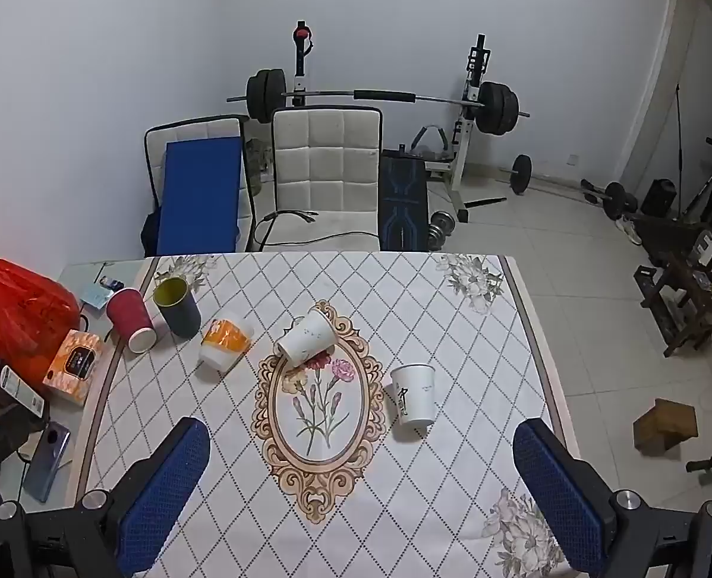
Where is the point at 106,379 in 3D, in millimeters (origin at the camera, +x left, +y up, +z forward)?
(476, -164, 566)

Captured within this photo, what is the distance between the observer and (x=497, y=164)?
2.460 metres

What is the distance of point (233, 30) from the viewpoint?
5.506ft

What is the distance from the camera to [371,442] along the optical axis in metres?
0.524

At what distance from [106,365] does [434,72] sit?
2.236m

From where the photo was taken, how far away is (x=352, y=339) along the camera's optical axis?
2.145 ft

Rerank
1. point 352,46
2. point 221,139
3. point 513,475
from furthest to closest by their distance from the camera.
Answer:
point 352,46
point 221,139
point 513,475

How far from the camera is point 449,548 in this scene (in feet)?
1.341

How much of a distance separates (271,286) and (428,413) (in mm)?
404

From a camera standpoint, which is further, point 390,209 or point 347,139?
point 390,209

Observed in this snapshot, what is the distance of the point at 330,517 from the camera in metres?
0.442

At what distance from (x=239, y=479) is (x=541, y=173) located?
2.834 metres

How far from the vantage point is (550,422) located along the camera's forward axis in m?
0.542

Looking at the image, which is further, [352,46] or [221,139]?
[352,46]

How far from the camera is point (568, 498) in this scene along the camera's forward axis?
0.069 metres

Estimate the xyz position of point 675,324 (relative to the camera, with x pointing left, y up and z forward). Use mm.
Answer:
(-1946, -169, 1597)

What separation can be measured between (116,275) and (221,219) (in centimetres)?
48.5
